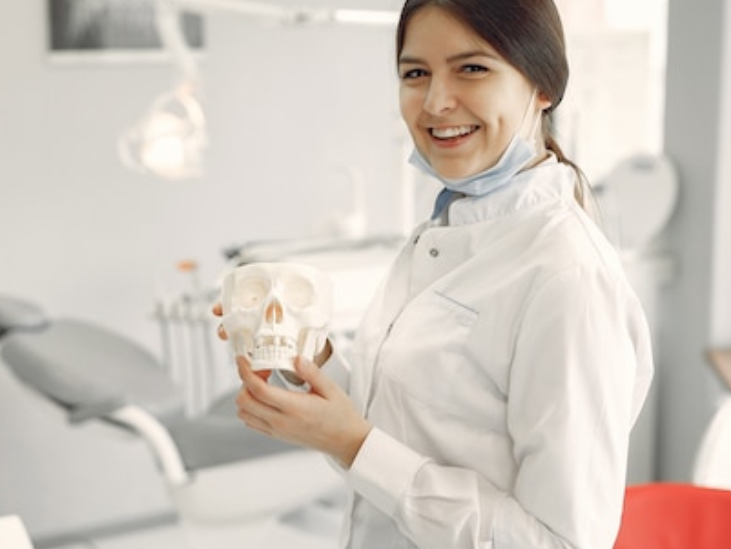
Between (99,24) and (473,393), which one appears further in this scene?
(99,24)

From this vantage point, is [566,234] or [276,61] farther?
[276,61]

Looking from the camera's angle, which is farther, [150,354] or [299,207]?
[299,207]

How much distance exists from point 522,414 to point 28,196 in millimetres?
2963

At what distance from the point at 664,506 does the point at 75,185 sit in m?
2.39

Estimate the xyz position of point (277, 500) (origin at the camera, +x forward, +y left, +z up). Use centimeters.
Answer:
(311, 22, -56)

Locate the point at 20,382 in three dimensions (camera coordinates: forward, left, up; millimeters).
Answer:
(3251, 898, -280)

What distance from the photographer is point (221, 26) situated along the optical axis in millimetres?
4248

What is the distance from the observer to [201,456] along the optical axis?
309 centimetres

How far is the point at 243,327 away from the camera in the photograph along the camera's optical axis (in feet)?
4.27

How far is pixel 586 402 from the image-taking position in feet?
3.79

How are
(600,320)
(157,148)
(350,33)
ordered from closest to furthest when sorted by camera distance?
(600,320) < (157,148) < (350,33)

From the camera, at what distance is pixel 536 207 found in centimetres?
126

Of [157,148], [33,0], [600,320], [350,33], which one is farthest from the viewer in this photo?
[350,33]

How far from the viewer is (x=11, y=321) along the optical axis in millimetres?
3368

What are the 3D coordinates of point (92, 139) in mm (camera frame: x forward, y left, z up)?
(3977, 864, 427)

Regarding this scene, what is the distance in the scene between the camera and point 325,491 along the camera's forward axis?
3207 millimetres

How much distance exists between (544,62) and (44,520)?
316cm

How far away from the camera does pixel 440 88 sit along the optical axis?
121cm

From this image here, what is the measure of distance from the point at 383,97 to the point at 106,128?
112 cm

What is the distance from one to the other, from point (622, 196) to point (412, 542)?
103 inches

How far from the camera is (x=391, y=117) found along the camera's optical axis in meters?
4.66

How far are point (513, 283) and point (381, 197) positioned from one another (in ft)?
11.6
